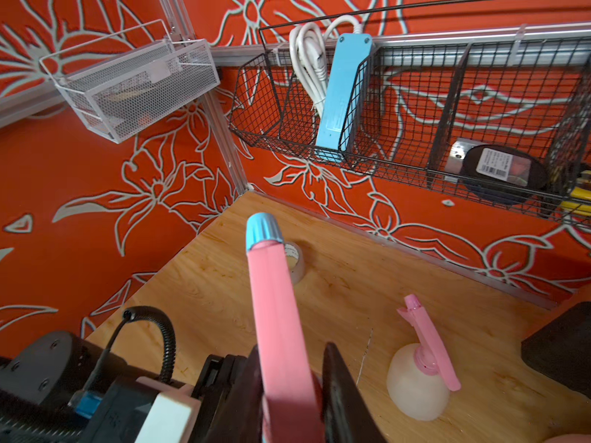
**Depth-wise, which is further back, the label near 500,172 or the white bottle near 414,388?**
the white bottle

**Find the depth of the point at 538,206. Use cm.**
Approximately 26.1 cm.

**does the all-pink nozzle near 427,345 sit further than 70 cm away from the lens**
No.

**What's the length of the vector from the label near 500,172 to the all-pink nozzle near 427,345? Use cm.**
20.1 cm

